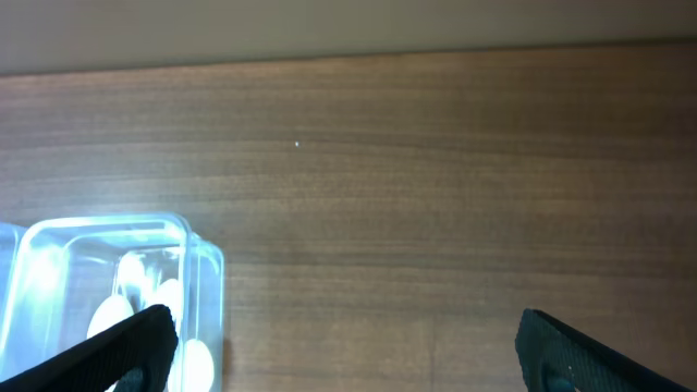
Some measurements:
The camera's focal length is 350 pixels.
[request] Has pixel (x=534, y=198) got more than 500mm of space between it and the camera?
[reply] No
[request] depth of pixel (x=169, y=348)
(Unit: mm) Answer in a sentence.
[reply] Along the camera's viewing axis, pixel (x=169, y=348) is 92mm out.
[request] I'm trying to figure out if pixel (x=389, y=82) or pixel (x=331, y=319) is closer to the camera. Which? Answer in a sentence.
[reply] Between pixel (x=389, y=82) and pixel (x=331, y=319), the one closer to the camera is pixel (x=331, y=319).
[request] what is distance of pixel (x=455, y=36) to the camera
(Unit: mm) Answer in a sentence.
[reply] The estimated depth of pixel (x=455, y=36) from the camera is 385mm.
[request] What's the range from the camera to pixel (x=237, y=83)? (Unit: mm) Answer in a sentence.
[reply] In this image, the depth of pixel (x=237, y=83) is roughly 403mm.
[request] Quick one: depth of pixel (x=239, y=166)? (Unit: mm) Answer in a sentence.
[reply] The depth at pixel (x=239, y=166) is 376mm.
